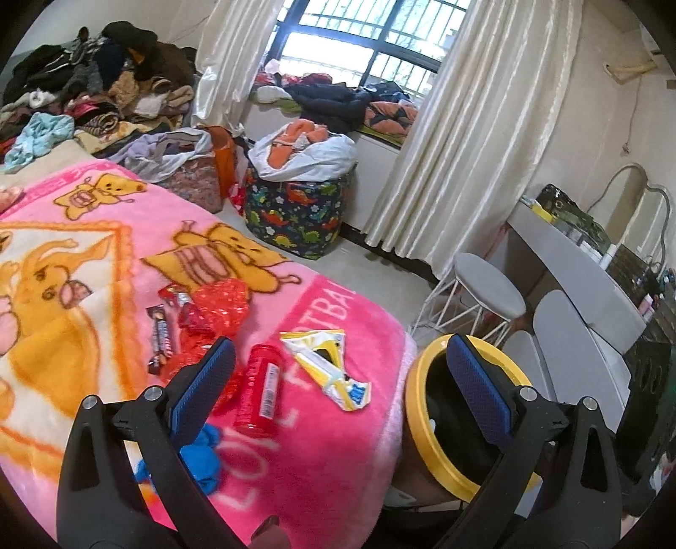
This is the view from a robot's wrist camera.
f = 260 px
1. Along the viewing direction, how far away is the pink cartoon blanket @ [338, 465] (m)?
The depth is 0.190 meters.
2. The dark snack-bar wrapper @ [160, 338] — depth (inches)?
The dark snack-bar wrapper @ [160, 338] sits about 7.8 inches away.
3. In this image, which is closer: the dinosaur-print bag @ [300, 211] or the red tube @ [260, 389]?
The red tube is in front.
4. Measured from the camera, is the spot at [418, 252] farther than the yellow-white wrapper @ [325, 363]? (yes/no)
Yes.
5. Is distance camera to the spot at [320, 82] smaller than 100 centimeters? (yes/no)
No.
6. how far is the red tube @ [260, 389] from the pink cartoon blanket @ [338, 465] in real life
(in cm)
Close to 10.3 centimeters.
